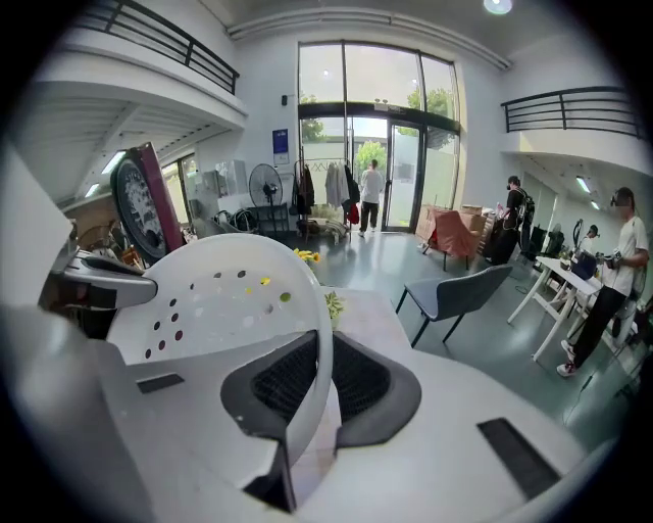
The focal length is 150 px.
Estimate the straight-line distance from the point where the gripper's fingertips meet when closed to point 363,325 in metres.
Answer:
0.306

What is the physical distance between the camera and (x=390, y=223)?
3.279 metres

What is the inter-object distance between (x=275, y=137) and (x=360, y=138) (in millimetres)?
1618

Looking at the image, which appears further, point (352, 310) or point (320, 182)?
point (320, 182)

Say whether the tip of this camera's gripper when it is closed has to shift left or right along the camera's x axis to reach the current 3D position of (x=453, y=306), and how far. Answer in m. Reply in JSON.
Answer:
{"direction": "right", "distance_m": 0.647}

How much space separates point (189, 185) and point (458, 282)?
4184 mm

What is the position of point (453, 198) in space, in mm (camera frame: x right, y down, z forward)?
(2989, -1416, 2879)

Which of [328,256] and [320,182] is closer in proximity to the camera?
[328,256]

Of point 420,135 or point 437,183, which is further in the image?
point 437,183

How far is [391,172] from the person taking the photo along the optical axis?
2788 millimetres

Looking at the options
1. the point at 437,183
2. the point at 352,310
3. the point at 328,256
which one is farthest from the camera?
the point at 437,183

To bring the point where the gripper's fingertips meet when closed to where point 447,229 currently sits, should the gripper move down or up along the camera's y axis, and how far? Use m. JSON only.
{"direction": "up", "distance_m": 0.457}

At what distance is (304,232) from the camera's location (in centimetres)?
295.9

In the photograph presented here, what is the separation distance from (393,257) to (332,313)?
221.8 cm

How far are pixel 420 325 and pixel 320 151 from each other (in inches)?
126.87

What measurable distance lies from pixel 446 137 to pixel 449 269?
2920 mm

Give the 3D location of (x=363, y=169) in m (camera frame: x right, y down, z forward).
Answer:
(0.761, -1.813, 2.811)

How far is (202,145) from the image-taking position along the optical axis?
2.351 m

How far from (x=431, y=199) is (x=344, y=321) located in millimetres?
3778

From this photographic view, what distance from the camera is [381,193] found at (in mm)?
2997

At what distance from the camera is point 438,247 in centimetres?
205.1

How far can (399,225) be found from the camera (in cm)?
327.9

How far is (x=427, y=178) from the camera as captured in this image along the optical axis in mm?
2768

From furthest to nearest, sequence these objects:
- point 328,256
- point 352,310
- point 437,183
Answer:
point 437,183 → point 328,256 → point 352,310

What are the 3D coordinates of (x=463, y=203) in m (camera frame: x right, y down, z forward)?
(3.094, -1.243, 2.679)

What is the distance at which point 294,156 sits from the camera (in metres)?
2.537

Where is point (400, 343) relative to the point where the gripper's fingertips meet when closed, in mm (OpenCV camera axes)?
(182, 146, 209)
